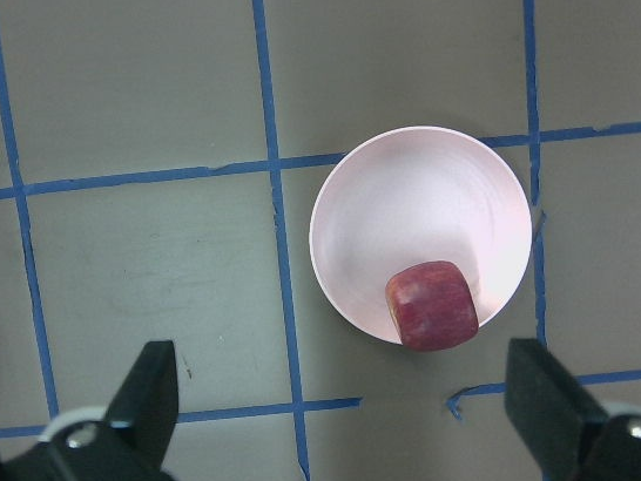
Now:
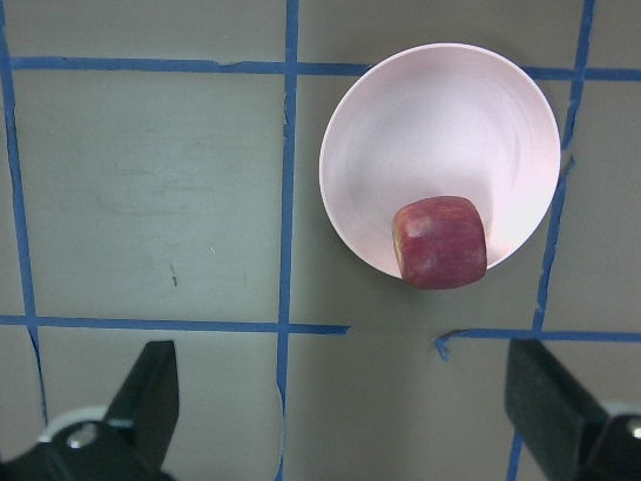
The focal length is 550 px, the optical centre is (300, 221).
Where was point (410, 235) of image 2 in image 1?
[401, 302]
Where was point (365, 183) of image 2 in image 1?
[355, 259]
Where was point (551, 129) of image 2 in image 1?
[516, 190]
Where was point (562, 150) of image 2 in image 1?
[532, 207]
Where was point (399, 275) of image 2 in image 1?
[399, 341]
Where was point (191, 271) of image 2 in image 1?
[204, 361]
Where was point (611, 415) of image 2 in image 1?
on the gripper
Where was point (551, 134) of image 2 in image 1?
[517, 194]
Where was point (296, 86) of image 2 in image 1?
[280, 179]
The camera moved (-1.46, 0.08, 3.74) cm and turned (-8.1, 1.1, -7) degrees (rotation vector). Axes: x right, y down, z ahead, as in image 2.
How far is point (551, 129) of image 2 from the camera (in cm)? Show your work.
Match in image 1: (516, 190)
Lens distortion: small
Corrected for the turn = (516, 190) rotated by (8.1, -1.1, 7) degrees = (514, 138)
Parallax in x = 514 - 551 = -37 px
Pixels from centre = 514 - 300 = 214 px
Depth = (focal length * move right - pixels from centre * move ahead) / parallax = (550 * (-1.46) - 214 * 3.74) / (-37) = (-803 - 800.36) / (-37) = -1603.36 / (-37) = 43.3 cm
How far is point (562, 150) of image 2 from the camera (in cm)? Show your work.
Match in image 1: (532, 207)
Lens distortion: small
Corrected for the turn = (532, 207) rotated by (8.1, -1.1, 7) degrees = (527, 157)
Parallax in x = 527 - 562 = -35 px
Pixels from centre = 527 - 300 = 227 px
Depth = (focal length * move right - pixels from centre * move ahead) / parallax = (550 * (-1.46) - 227 * 3.74) / (-35) = (-803 - 848.98) / (-35) = -1651.98 / (-35) = 47.2 cm
